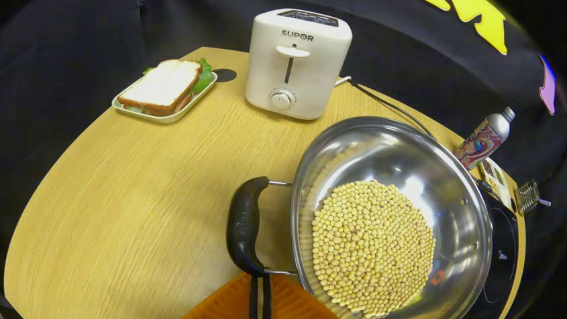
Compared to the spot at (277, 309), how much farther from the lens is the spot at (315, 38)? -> approximately 122 mm
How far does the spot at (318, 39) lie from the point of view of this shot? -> approximately 201 mm
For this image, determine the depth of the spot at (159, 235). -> approximately 164 mm
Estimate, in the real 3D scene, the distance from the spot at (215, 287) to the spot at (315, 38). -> approximately 296 mm
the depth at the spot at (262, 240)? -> approximately 185 mm
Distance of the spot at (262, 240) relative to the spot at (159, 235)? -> approximately 99 mm
